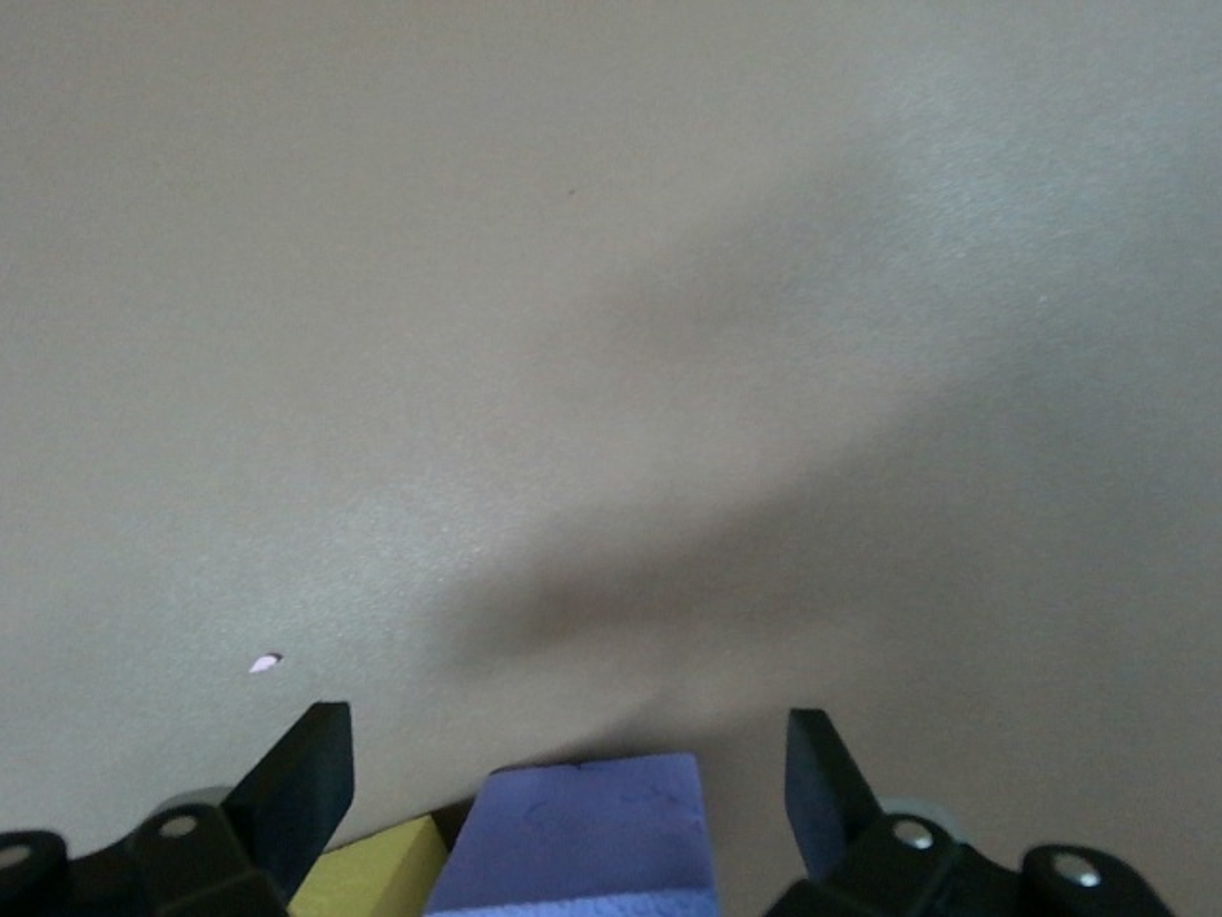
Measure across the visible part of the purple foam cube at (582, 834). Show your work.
Actual span ≈ 6.0 cm
Endpoints: (459, 834), (709, 834)
Span in pixels = 709 - 459 = 250 px
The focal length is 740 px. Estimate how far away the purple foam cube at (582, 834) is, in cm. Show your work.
Depth = focal length · actual span / span in pixels = 740 · 6.0 / 250 = 17.8 cm
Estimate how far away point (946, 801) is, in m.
0.20
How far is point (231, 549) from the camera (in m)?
0.21
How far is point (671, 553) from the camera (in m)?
0.20
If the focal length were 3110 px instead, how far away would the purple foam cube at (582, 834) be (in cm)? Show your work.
Depth = focal length · actual span / span in pixels = 3110 · 6.0 / 250 = 74.6 cm
